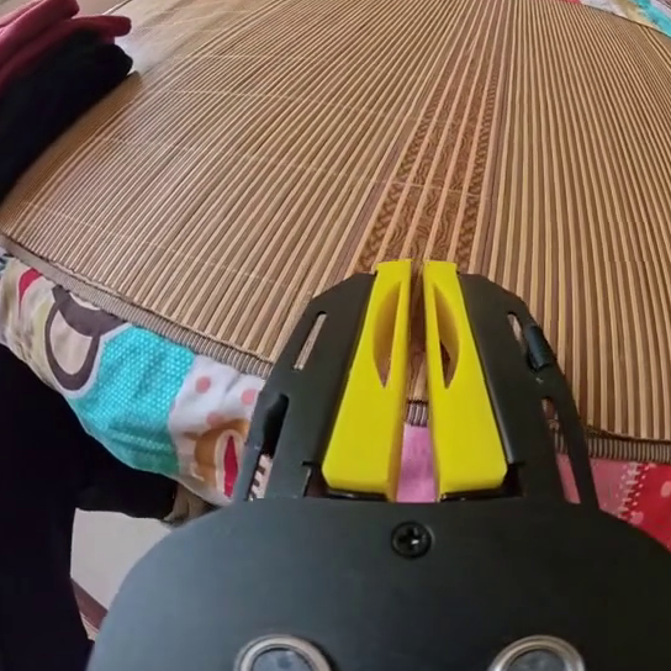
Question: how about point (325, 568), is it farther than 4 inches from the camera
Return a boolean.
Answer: False

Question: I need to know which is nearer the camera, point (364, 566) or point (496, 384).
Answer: Point (364, 566)

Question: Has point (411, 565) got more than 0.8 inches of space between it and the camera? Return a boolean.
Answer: True

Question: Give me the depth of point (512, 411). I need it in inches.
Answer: 2.7 inches

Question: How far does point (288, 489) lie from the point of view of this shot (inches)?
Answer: 2.6 inches

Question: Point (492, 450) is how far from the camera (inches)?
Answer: 2.5 inches

